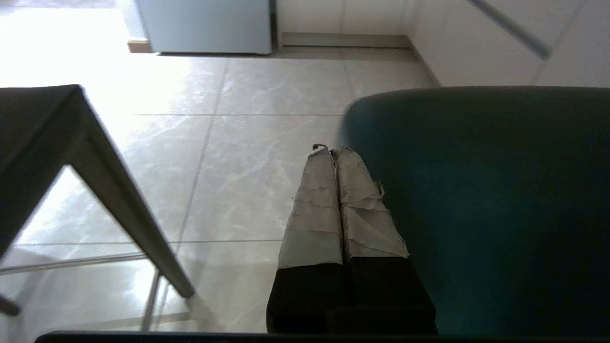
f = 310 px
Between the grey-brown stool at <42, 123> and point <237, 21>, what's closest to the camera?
grey-brown stool at <42, 123>
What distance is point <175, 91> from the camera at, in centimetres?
138.6
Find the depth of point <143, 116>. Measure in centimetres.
124.6
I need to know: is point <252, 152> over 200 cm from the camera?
No.
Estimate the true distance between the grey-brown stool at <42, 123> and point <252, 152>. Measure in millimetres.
846
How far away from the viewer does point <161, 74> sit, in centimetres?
148.4
